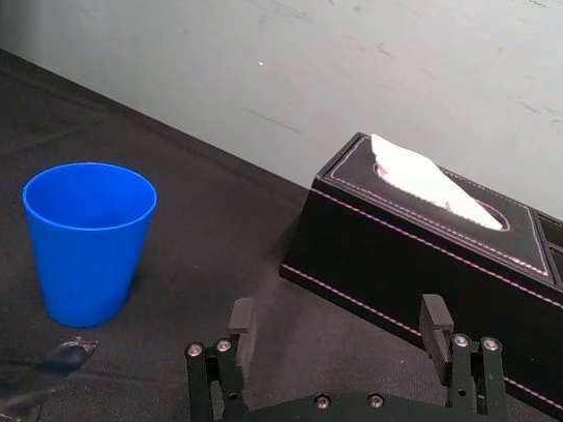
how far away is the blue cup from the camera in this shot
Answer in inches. 9.9 inches.
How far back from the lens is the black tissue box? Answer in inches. 10.0 inches.
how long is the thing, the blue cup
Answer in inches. 3.7 inches.
